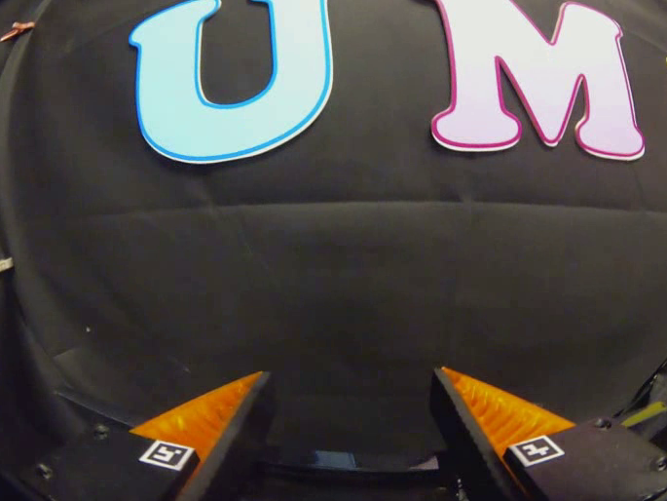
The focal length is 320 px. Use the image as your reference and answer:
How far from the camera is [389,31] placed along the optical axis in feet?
0.97

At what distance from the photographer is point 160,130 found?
36.3 centimetres

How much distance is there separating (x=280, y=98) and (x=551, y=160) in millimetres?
354

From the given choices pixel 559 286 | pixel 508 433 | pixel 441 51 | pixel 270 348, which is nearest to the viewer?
pixel 508 433

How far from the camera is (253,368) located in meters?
0.51

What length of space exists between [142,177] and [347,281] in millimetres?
341

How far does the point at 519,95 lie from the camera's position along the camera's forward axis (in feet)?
0.99

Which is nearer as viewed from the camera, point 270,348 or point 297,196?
point 297,196

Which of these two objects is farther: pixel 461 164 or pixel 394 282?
pixel 394 282

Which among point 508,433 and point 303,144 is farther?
point 303,144

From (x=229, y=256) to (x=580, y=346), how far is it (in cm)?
61.5

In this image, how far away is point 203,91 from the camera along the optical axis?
34.0cm

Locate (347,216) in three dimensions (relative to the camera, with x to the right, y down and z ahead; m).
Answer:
(0.016, -0.047, 0.389)

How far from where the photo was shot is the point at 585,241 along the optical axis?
35.7 centimetres

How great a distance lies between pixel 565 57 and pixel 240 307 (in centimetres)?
63.1

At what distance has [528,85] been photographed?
294 mm

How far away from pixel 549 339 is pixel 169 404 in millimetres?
806

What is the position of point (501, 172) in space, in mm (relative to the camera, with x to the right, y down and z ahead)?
(207, -113, 345)

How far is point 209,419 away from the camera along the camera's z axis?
100 mm

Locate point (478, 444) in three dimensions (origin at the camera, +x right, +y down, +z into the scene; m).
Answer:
(0.046, 0.073, 0.077)

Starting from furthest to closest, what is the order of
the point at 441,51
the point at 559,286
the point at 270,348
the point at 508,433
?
the point at 270,348
the point at 559,286
the point at 441,51
the point at 508,433

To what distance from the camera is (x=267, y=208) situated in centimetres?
39.4

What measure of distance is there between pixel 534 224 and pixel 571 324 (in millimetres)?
224
